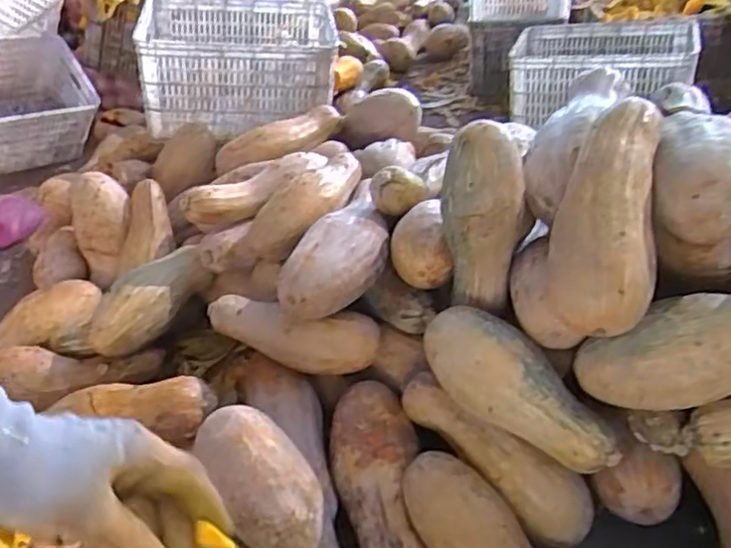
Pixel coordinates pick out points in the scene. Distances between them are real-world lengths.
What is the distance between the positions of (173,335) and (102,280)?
0.237m

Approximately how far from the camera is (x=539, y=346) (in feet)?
3.064

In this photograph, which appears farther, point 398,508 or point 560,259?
point 398,508

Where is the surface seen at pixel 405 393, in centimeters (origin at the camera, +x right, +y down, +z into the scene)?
(6.2, 18.8, 104.1)

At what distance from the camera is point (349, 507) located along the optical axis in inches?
37.51

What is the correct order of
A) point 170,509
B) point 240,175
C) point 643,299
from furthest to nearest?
point 240,175 → point 643,299 → point 170,509

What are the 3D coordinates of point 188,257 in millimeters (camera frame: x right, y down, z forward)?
(-355, -34, 1299)

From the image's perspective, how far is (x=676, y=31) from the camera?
208.3 centimetres

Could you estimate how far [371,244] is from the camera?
3.625 ft

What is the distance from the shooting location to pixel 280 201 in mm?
1187

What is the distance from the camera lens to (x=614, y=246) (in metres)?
0.801

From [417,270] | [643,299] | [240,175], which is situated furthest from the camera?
[240,175]

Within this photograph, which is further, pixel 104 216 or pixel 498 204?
pixel 104 216

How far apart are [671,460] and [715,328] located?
0.220 meters

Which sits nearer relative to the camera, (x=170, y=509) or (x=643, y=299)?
(x=170, y=509)

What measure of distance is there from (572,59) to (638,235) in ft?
4.463

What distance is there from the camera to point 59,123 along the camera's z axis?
6.743ft

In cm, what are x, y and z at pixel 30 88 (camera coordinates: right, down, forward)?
(-113.0, -62.7, 214.8)

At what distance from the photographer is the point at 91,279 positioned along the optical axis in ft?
4.805

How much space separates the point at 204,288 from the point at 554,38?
5.027 ft

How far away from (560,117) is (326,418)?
0.627m

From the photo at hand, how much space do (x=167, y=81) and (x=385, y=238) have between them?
0.821m

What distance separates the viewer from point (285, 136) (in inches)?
62.79
